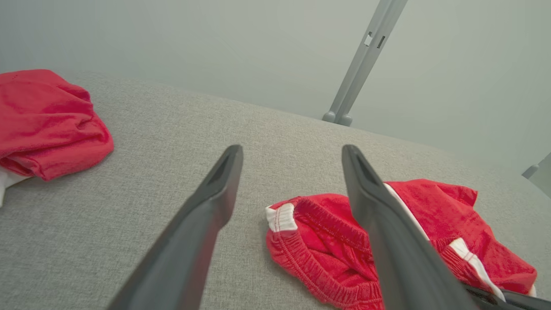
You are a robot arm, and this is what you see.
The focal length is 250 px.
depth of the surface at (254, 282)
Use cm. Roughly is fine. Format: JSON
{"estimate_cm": 21}
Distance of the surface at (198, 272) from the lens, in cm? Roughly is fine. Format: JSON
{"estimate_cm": 7}
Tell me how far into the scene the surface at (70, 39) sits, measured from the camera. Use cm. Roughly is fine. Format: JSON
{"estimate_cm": 63}
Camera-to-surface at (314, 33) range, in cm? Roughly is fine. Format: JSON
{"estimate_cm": 64}
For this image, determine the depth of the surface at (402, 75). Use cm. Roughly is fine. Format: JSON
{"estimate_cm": 73}
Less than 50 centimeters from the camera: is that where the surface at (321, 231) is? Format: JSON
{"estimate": true}
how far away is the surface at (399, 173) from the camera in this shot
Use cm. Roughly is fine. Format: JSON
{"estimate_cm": 38}
